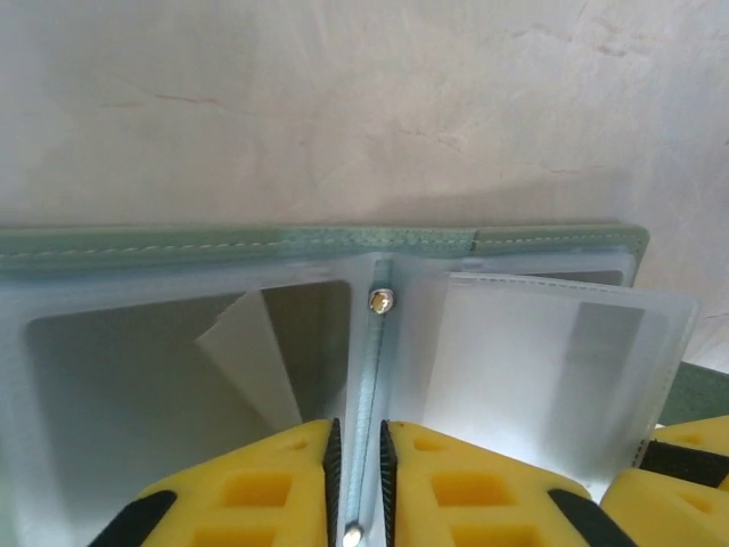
Q: Quick check: how far is the surface at (88, 199) from the surface at (312, 125)? Answer in centimetres.
A: I'd say 4.0 cm.
Q: Compute the depth of the surface at (185, 182) in camera coordinates. Answer in centimetres.
A: Estimated at 7.7 cm.
Q: Estimate the distance that separates the surface at (185, 182) and the surface at (390, 241). Answer in centimetres.
A: Looks like 4.1 cm.
Q: what depth is the surface at (390, 241) at
Answer in centimetres.
A: 9.4 cm.
Q: What's the 3D distance the surface at (226, 341) to the surface at (367, 421)? Answer in centimetres.
A: roughly 4.1 cm
Q: Figure out whether the surface at (686, 470) or the surface at (88, 199) is nearer the camera.
A: The surface at (88, 199) is closer to the camera.
